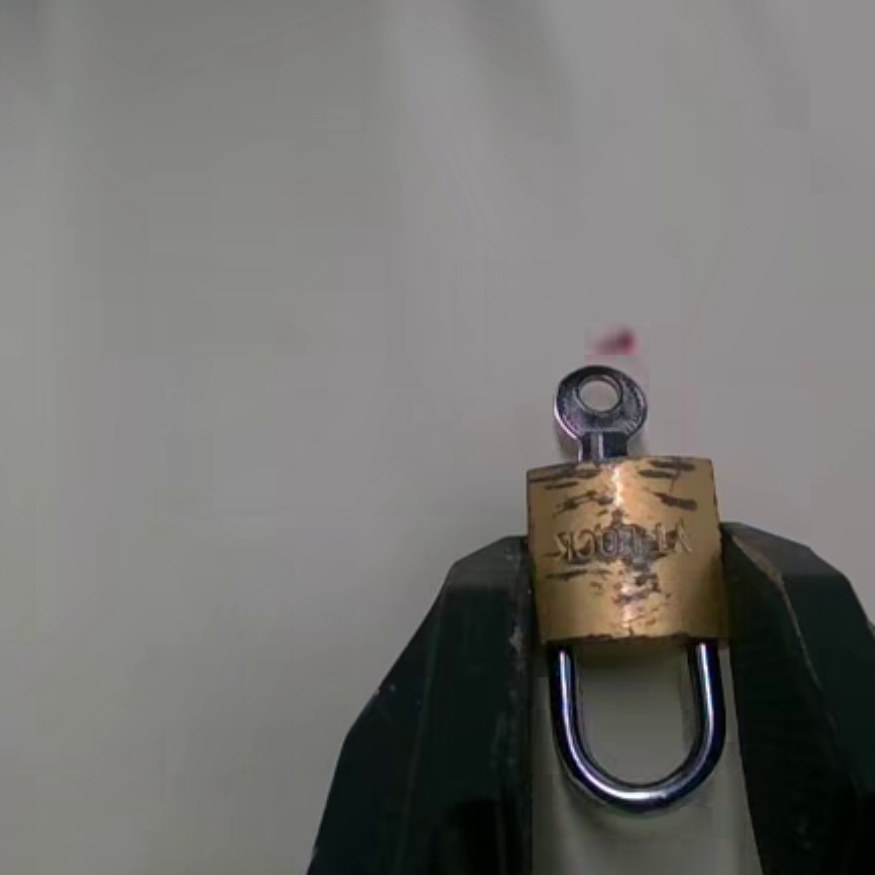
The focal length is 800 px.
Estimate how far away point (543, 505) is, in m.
0.10
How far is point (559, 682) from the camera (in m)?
0.09
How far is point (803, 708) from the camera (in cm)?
6.7
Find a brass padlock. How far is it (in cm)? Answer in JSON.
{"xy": [626, 543], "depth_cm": 9.2}
